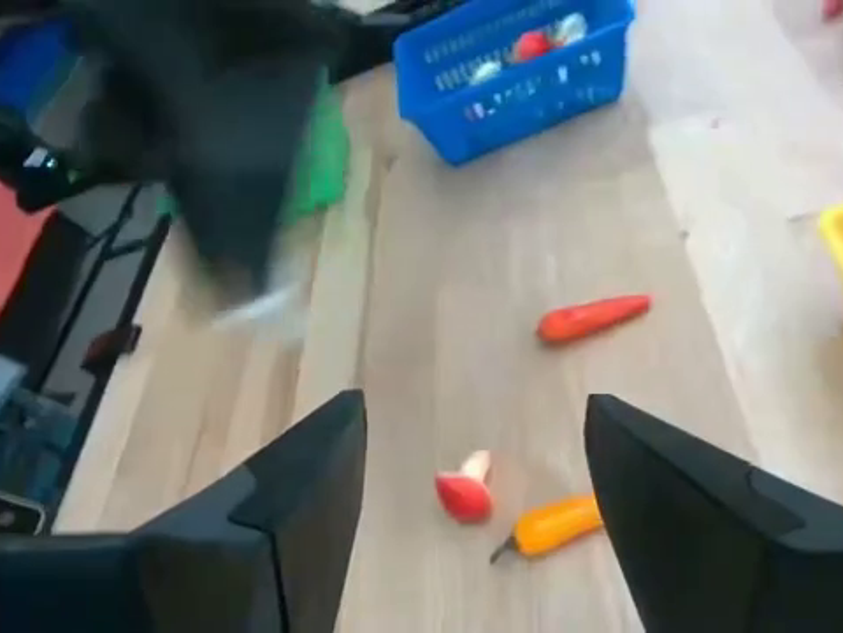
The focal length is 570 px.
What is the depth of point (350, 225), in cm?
42.2
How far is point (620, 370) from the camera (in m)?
0.270
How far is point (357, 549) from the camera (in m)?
0.275
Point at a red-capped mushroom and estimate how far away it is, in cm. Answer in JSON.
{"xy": [461, 486], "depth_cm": 24.7}
